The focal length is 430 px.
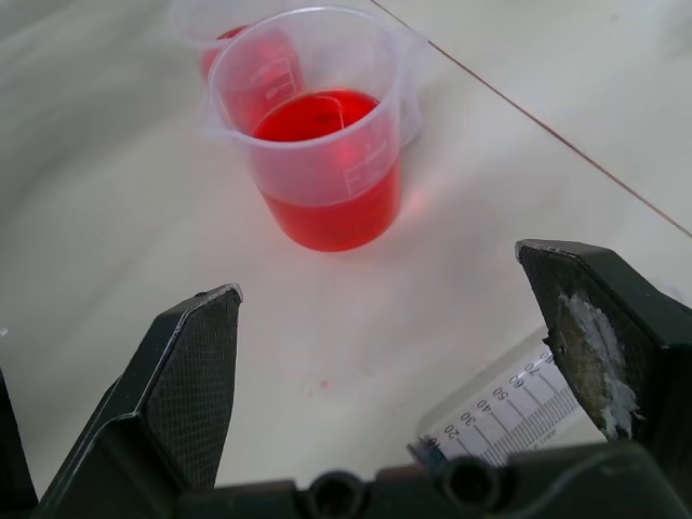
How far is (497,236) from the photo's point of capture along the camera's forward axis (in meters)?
0.255

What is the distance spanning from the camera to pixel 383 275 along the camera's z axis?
0.818 feet

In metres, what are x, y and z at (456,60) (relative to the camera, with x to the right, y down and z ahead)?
(0.088, -0.152, 0.325)

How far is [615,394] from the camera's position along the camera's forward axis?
68 mm

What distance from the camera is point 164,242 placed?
0.884ft

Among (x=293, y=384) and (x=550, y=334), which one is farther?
(x=293, y=384)

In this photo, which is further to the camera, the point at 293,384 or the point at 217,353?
the point at 293,384

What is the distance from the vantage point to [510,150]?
28.4 cm

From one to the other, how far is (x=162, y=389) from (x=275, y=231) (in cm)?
20.7

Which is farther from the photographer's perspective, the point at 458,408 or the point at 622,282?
the point at 458,408

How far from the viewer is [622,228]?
9.96 inches

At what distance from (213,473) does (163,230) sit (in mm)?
227

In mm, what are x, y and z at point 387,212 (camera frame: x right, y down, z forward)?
(27, -27, 250)

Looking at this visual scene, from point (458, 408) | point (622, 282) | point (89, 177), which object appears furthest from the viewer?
point (89, 177)

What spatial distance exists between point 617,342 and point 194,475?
2.75 inches

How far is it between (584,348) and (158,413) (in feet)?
0.235

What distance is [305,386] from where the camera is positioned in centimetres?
22.3

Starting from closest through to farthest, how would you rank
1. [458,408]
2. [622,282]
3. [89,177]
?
[622,282]
[458,408]
[89,177]

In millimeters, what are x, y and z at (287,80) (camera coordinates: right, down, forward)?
(-31, -102, 244)

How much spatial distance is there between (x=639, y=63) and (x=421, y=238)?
0.224 m

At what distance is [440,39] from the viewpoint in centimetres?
33.6

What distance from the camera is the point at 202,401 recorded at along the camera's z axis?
0.075 meters

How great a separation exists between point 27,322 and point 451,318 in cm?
25.0
